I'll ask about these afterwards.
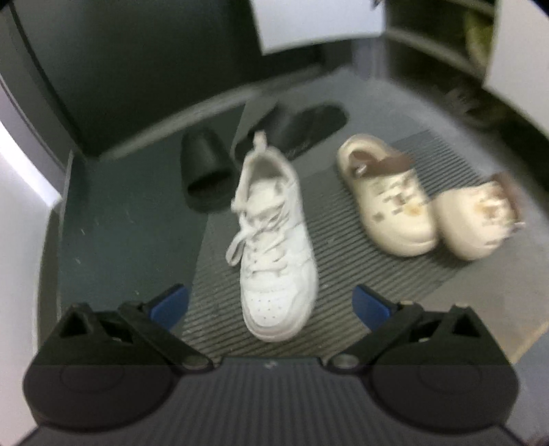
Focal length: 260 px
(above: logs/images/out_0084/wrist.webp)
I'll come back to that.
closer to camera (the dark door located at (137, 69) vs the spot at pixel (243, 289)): the spot at pixel (243, 289)
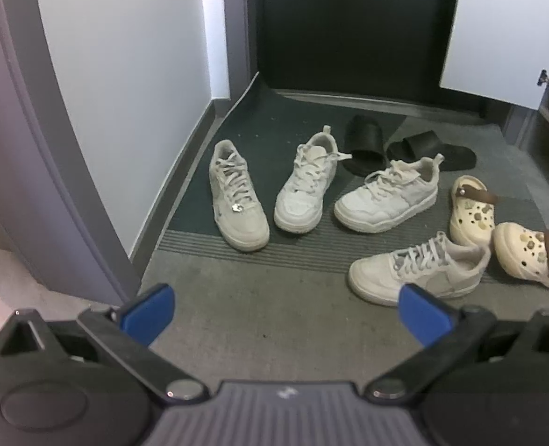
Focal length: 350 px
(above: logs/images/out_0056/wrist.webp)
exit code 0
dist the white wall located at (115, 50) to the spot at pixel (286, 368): 0.61 m
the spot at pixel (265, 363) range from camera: 0.56 m
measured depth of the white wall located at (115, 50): 0.49 m
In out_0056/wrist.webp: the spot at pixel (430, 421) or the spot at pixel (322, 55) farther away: the spot at pixel (322, 55)
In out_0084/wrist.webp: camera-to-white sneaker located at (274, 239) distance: 0.34 m
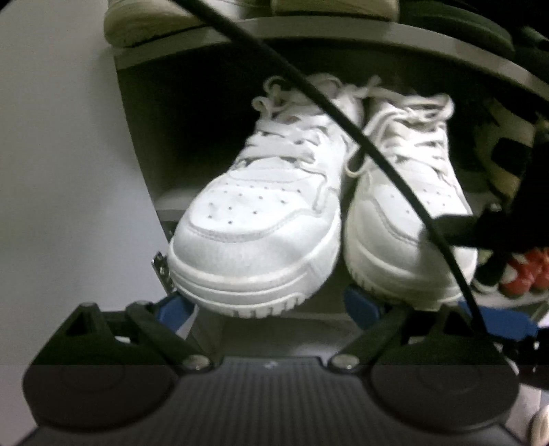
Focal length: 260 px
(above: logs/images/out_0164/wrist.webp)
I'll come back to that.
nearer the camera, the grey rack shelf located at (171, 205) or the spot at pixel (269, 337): the grey rack shelf located at (171, 205)
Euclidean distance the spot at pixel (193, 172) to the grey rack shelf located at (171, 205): 0.06 m
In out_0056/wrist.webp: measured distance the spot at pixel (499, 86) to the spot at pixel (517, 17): 0.24 m
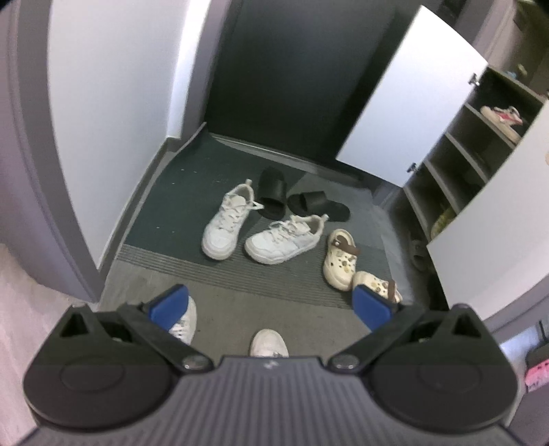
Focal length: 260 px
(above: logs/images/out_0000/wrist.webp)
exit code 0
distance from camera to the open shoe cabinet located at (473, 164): 0.75 m
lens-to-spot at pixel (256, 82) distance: 0.99 m
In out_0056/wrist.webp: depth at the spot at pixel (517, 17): 0.70 m
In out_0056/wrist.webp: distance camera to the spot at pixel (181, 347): 0.58 m
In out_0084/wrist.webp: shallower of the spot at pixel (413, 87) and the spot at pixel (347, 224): the spot at pixel (347, 224)
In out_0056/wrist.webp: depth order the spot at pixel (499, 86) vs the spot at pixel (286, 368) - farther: the spot at pixel (499, 86)
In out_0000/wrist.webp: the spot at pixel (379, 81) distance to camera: 0.79 m
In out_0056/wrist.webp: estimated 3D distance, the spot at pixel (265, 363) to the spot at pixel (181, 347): 0.15 m
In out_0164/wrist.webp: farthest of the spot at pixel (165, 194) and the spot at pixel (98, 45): the spot at pixel (165, 194)
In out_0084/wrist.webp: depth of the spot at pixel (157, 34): 0.51 m
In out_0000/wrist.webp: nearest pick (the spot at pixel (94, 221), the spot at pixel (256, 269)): the spot at pixel (94, 221)
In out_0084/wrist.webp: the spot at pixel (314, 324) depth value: 0.34 m
